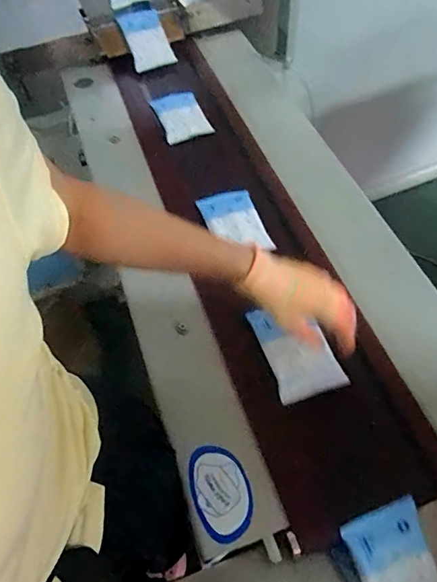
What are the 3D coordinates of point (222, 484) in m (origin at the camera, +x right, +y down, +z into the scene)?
(0.005, 0.218, 0.510)

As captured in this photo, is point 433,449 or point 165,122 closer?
point 433,449

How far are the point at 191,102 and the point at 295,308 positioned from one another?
55.9 cm

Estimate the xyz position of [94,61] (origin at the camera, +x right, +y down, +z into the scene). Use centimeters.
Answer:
(-25.6, -47.4, 93.9)

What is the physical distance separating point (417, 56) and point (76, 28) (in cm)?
123.4

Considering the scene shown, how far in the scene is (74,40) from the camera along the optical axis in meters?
0.935

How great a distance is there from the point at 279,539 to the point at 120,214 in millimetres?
380

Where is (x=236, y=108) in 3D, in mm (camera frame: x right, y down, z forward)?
(34, -357, 889)

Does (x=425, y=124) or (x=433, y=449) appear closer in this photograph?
(x=433, y=449)

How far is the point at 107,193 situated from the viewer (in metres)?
0.458

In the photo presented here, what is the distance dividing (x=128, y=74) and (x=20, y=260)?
2.632 feet

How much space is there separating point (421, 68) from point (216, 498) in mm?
1685

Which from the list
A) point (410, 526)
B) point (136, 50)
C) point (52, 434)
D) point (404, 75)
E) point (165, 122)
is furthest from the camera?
point (404, 75)

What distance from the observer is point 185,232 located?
0.465 metres

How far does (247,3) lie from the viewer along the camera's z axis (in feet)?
3.224

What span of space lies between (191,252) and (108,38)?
0.693 meters

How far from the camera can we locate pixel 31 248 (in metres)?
0.253

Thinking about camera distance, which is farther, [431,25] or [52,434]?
[431,25]

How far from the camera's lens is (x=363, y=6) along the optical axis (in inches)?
59.57

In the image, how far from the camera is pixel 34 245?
25.4 centimetres

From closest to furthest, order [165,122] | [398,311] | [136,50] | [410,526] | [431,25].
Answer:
[410,526] < [398,311] < [165,122] < [136,50] < [431,25]

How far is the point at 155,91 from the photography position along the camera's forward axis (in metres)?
0.905

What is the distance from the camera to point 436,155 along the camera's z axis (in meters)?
1.761
